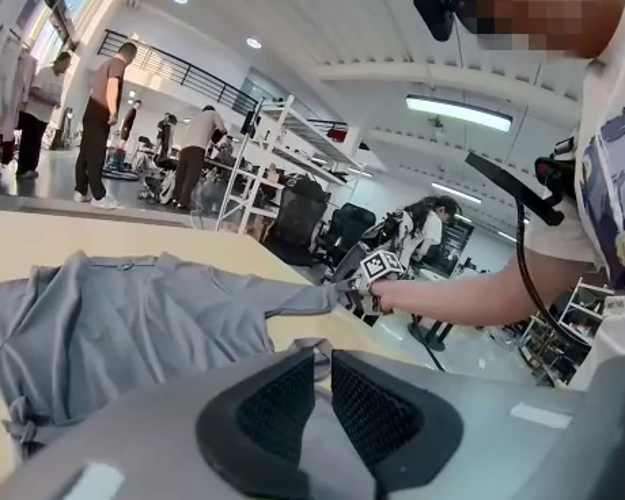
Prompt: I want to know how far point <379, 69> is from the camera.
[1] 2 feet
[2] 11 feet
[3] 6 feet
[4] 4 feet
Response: 3

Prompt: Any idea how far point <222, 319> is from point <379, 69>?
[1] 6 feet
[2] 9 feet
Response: 2

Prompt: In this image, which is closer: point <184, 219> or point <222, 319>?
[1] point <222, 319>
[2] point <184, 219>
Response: 1

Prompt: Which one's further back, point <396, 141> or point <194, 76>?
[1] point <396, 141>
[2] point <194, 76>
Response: 2

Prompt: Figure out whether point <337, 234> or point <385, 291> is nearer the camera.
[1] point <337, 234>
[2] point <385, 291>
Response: 2

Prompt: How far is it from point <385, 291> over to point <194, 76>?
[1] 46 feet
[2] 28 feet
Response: 2

